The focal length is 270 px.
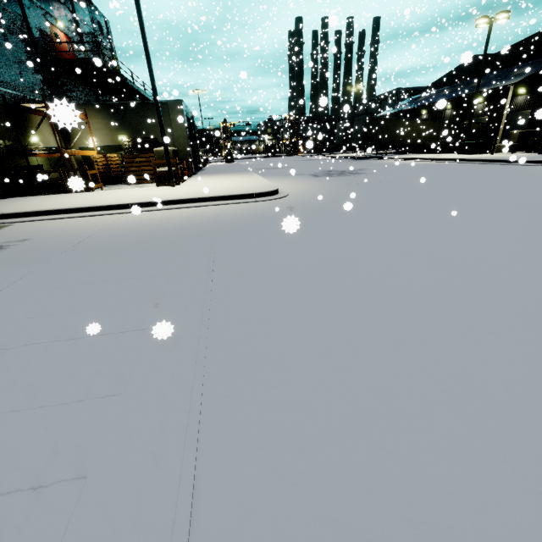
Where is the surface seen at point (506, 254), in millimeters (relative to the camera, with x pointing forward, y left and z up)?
(4000, -3469, 244)

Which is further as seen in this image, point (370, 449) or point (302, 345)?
point (302, 345)

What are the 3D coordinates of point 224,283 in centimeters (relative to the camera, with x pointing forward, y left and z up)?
(368, 63, -17)

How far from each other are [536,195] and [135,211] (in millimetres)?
10598

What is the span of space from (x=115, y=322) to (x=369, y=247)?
12.6 ft

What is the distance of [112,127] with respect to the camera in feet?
61.7

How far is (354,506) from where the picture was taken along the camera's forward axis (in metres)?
1.32

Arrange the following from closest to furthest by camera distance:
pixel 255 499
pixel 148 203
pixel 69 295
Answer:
pixel 255 499 → pixel 69 295 → pixel 148 203

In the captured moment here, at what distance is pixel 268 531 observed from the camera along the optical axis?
1252 mm

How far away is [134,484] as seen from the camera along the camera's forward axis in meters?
1.46

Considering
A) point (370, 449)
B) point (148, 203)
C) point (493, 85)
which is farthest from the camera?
point (493, 85)

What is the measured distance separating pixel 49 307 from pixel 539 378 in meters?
4.86

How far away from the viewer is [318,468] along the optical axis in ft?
4.87

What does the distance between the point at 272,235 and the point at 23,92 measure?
19203 mm

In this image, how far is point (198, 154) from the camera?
2728cm

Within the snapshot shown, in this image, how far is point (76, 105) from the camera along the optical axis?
18.0 metres

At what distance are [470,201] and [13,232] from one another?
41.0 ft

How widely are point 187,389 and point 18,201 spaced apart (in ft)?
47.9

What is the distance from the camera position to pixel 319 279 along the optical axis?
141 inches

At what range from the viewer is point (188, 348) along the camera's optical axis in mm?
2465

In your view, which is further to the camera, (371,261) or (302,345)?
(371,261)

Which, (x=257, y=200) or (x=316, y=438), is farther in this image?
(x=257, y=200)

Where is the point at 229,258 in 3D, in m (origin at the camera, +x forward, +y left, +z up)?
(4.52, 0.68, 0.20)
